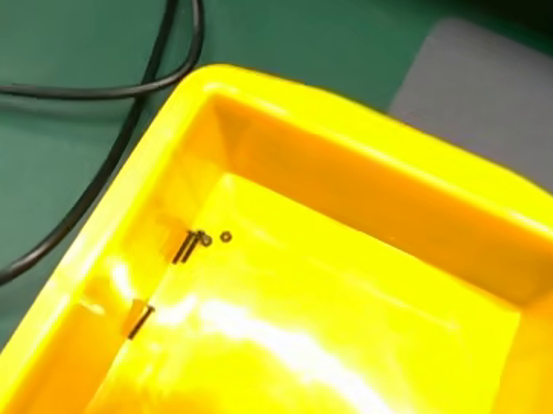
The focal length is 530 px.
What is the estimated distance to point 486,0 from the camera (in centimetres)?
26.1

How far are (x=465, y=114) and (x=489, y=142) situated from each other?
0.055 feet

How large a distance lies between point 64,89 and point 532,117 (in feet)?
0.678

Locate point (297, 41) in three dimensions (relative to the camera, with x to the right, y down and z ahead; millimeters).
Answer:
(10, -78, 251)

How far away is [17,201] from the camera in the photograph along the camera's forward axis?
8.78 inches

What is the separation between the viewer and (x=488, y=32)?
0.254 meters

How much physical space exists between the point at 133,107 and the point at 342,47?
0.327 feet

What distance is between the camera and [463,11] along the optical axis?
258 millimetres

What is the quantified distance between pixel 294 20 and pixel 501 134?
111mm

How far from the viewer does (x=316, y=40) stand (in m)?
0.252

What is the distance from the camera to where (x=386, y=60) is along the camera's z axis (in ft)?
0.809

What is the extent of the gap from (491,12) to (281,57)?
0.352 feet

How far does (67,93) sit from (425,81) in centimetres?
15.8

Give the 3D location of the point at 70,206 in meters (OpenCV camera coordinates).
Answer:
(-0.084, 0.000, 0.222)

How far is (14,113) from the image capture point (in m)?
0.238

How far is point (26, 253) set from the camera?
213 millimetres

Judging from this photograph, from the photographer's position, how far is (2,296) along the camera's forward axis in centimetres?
20.9

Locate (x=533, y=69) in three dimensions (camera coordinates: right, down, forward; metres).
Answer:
(0.121, -0.065, 0.246)
